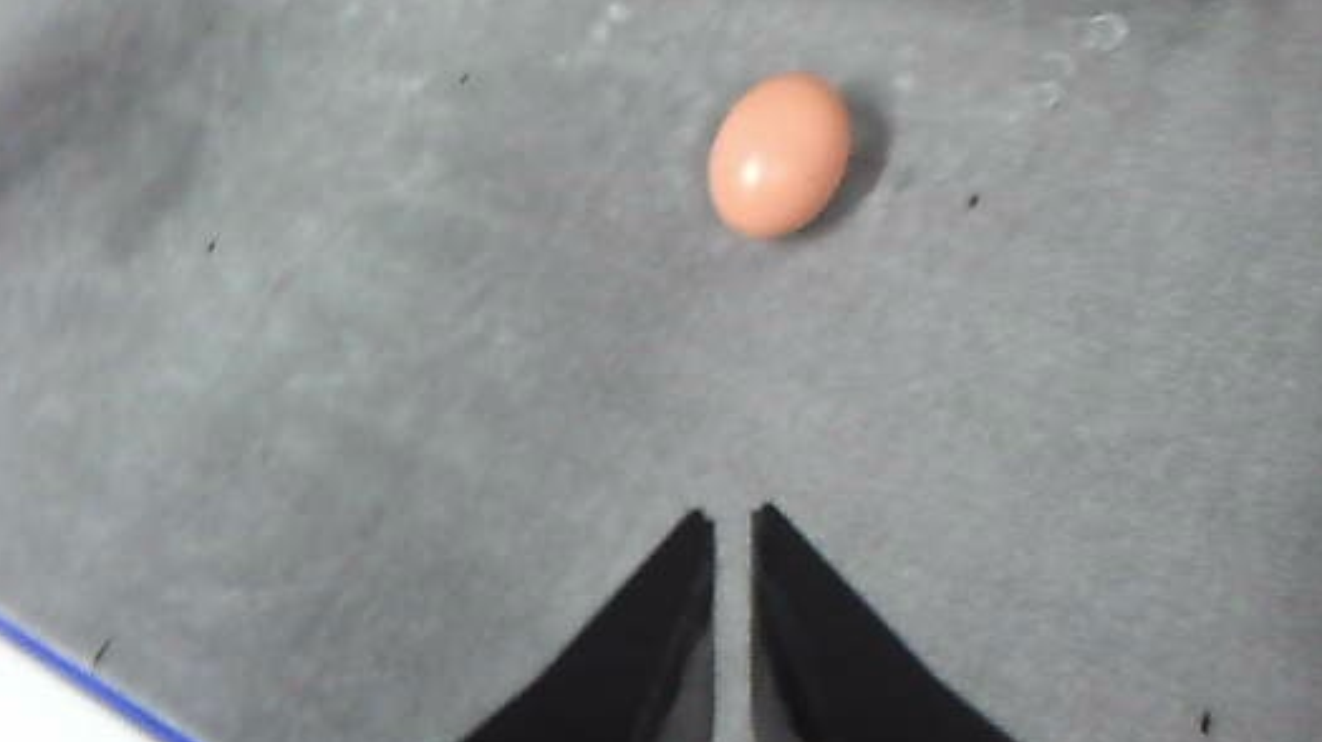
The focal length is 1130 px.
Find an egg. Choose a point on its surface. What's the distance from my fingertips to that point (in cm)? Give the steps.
Where the fingertips would meet: pixel (735, 542), depth ≈ 12.3 cm
Egg: pixel (783, 147), depth ≈ 36.0 cm
Ahead = object depth - fingertip depth = 36.0 - 12.3 = 23.7 cm
Right of the fingertips ≈ 1.7 cm
Down from the fingertips ≈ -6.8 cm
Total distance = sqrt(ahead^2 + right^2 + down^2) = sqrt(23.7^2 + 1.7^2 + (-6.8)^2) = 24.7 cm
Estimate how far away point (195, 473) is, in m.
0.415
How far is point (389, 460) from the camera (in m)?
0.394
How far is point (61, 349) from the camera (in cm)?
46.1
